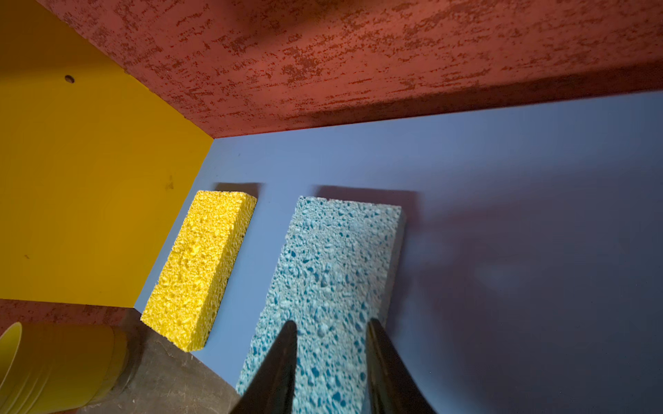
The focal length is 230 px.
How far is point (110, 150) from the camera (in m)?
0.221
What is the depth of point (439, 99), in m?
0.328
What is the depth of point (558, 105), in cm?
13.0
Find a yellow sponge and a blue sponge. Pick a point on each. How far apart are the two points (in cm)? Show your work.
Yellow sponge: at (187, 294), depth ≈ 19.0 cm
Blue sponge: at (332, 282), depth ≈ 13.5 cm
Offset across the image ≈ 12.0 cm
Depth offset = 19.0 - 13.5 = 5.5 cm
Straight-line distance = sqrt(offset across the image^2 + depth offset^2) = sqrt(12.0^2 + 5.5^2) = 13.2 cm
